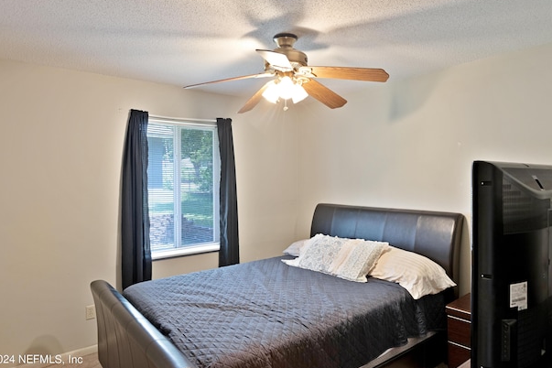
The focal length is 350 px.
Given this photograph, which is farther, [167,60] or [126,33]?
[167,60]

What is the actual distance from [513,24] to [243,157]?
268cm

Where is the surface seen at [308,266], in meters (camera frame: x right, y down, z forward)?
(0.29, 0.74, 3.13)

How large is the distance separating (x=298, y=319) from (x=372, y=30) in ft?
5.98

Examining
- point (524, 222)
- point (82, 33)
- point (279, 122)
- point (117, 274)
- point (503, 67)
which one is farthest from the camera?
point (279, 122)

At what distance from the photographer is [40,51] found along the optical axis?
8.29 feet

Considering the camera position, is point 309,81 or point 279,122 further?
point 279,122

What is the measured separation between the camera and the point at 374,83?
136 inches

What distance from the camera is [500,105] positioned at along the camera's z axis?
2.76 m

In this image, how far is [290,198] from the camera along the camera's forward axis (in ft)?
14.6

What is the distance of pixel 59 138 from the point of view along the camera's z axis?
292 centimetres

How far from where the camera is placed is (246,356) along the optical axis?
5.53 feet

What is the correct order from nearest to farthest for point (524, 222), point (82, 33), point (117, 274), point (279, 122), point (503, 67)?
point (524, 222)
point (82, 33)
point (503, 67)
point (117, 274)
point (279, 122)

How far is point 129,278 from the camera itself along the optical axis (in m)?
3.18

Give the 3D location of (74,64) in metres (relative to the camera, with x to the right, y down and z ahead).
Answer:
(-1.63, -0.97, 2.83)

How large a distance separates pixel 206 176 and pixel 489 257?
11.0ft

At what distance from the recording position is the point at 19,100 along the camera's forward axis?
275 cm

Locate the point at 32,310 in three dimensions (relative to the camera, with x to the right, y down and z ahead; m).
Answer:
(-1.95, 1.01, 2.81)

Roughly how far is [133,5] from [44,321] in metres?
2.55

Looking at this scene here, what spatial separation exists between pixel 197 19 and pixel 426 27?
1.39m

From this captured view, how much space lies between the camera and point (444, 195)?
3.11 meters

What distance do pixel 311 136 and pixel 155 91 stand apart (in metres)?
1.87

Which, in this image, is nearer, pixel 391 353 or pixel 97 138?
pixel 391 353
